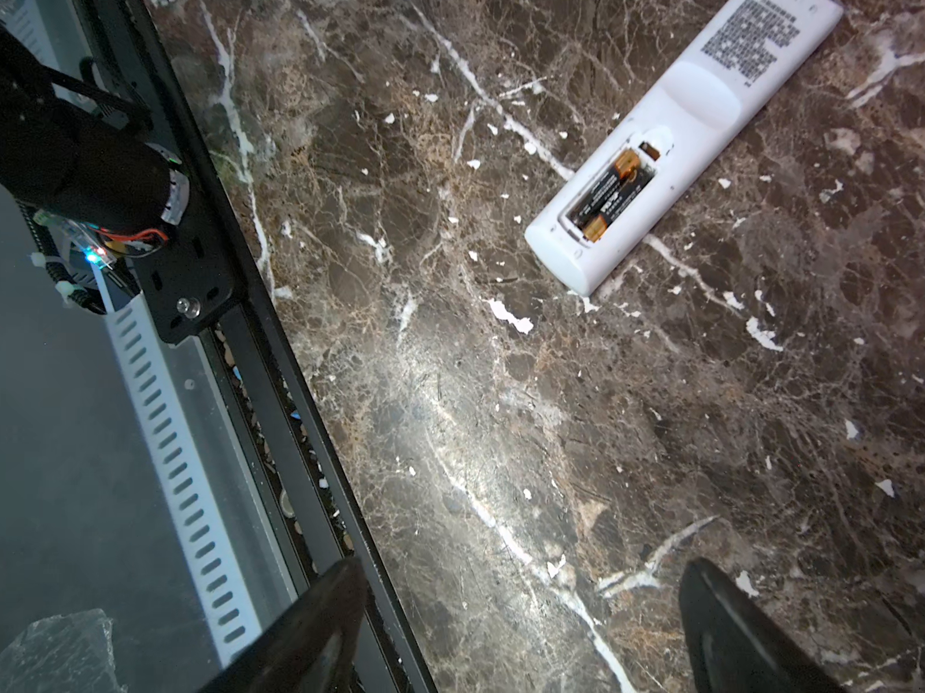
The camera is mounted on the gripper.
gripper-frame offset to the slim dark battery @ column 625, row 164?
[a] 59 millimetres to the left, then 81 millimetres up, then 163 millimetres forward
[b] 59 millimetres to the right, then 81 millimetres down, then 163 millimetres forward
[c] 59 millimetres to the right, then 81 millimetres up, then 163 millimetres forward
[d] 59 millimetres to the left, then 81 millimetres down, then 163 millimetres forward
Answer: [c] 59 millimetres to the right, then 81 millimetres up, then 163 millimetres forward
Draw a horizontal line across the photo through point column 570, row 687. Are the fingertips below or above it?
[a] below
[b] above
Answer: [b] above
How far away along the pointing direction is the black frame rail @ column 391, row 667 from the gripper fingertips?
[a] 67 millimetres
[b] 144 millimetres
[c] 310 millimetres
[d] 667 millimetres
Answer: [a] 67 millimetres
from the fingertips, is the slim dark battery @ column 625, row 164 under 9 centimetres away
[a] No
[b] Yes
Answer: [a] No
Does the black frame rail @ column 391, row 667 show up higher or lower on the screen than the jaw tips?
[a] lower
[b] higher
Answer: [a] lower
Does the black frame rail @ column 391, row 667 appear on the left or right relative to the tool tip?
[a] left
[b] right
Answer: [a] left
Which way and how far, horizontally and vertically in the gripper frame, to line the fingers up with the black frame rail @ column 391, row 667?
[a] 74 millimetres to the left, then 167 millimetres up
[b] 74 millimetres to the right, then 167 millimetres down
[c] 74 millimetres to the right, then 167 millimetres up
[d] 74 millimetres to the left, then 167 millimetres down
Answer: [d] 74 millimetres to the left, then 167 millimetres down
